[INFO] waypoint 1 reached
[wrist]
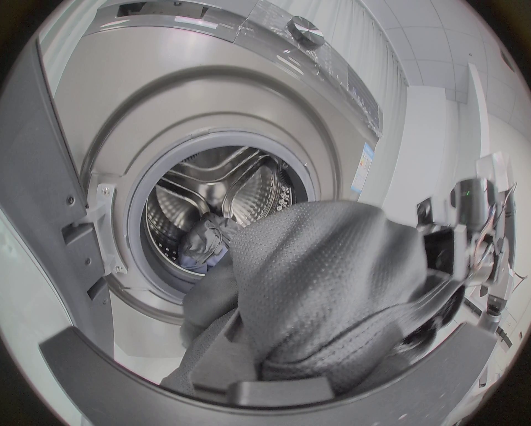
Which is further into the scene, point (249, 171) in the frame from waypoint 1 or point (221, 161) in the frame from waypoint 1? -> point (249, 171) in the frame from waypoint 1
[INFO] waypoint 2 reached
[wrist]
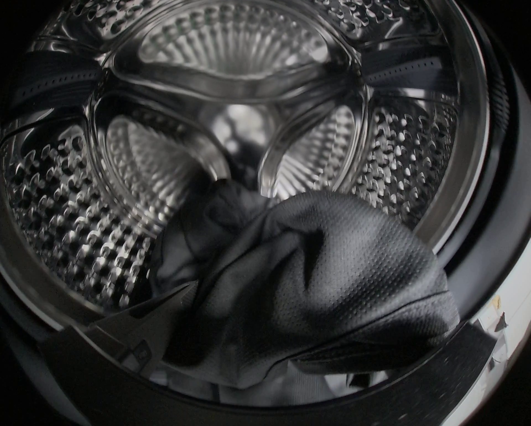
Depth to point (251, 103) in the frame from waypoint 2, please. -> 6.1 inches
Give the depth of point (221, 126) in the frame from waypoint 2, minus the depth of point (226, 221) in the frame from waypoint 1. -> -10.9 inches
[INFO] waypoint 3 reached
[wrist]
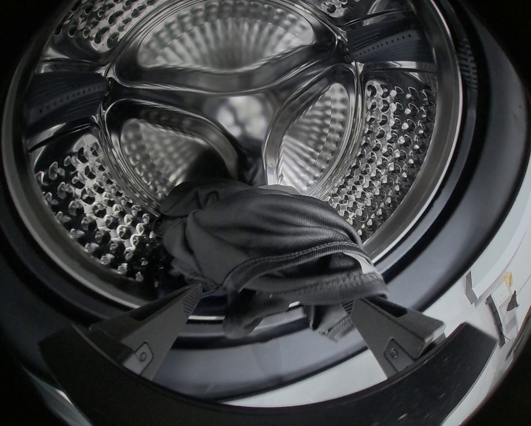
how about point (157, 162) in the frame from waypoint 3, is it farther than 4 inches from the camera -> yes
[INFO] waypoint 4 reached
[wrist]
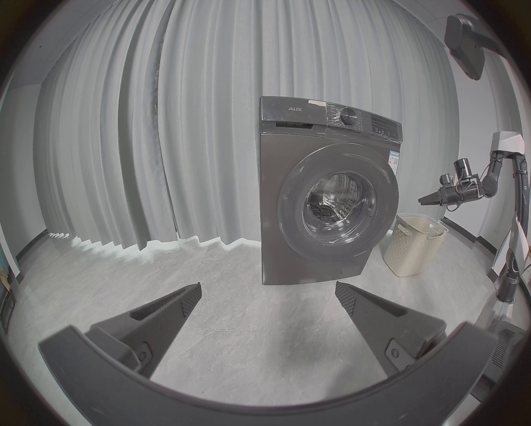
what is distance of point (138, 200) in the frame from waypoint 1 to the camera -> 5.3 inches
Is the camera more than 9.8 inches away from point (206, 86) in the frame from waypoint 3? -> no
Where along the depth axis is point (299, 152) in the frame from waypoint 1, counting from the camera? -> 8.2 inches
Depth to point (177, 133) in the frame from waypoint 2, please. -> 6.5 inches
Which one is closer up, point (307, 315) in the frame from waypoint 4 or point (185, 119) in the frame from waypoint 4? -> point (307, 315) in the frame from waypoint 4
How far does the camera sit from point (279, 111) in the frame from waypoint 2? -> 6.6 inches
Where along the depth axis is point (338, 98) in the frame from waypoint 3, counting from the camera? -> 8.3 inches
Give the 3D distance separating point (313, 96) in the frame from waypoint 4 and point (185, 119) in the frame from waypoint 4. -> 33.1 inches
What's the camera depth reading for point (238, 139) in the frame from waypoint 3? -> 8.1 inches
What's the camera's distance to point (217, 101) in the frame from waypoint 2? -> 5.8 inches
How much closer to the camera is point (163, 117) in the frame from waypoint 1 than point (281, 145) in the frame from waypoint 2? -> 3.0 inches
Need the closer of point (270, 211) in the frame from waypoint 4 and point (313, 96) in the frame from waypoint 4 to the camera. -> point (270, 211) in the frame from waypoint 4
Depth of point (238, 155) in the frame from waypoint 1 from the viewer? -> 17.8 inches
